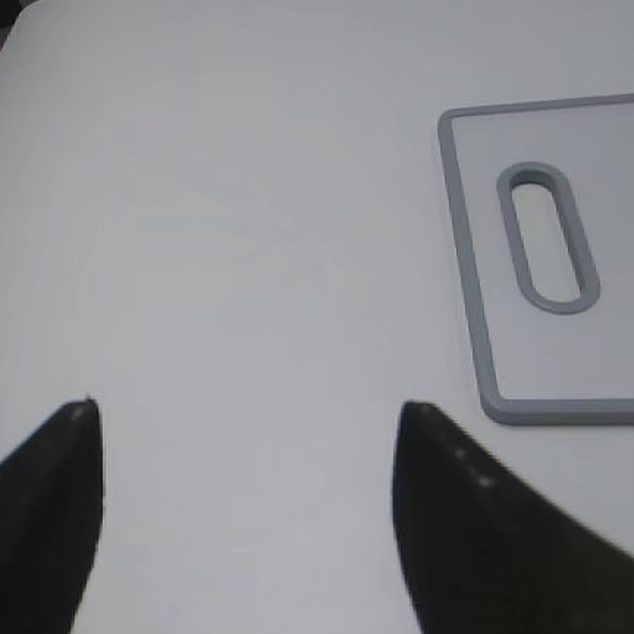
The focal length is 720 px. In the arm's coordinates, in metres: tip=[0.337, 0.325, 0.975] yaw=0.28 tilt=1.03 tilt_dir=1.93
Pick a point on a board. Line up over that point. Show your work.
Board: pixel (465, 228)
Where the gripper would land: below the picture
Gap right in the picture ≈ 0.106 m
Gap up in the picture ≈ 0.235 m
Picture right, in the arm's axes = (cos(yaw), sin(yaw)) = (cos(0.28), sin(0.28)) = (0.961, 0.276)
Picture up, in the arm's axes = (-sin(yaw), cos(yaw)) = (-0.276, 0.961)
Move = gap right × picture right + gap up × picture up = 0.106 × (0.961, 0.276) + 0.235 × (-0.276, 0.961) = (0.037, 0.255) m
Target = tip + move = (0.337, 0.325) + (0.037, 0.255) = (0.374, 0.580) m
Distance to move = √(0.037² + 0.255²) = 0.258 m
Lined up to begin with (within 0.02 m)? 0.258 ≥ 0.02, so no
